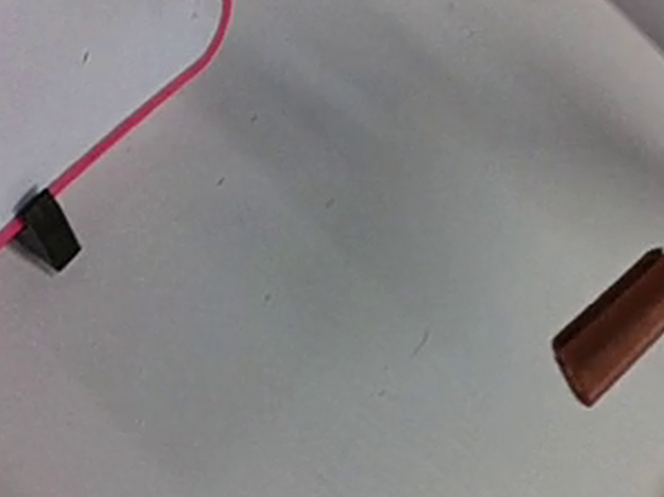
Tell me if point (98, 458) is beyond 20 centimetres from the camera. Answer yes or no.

Yes.

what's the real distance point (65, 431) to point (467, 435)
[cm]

They're about 16.3 centimetres apart.

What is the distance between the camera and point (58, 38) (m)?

It's about 0.234 metres away.

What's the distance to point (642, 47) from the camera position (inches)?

21.5 inches.

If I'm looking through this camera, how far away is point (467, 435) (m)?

The depth is 0.310 metres.

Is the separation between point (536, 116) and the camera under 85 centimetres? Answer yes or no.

Yes.

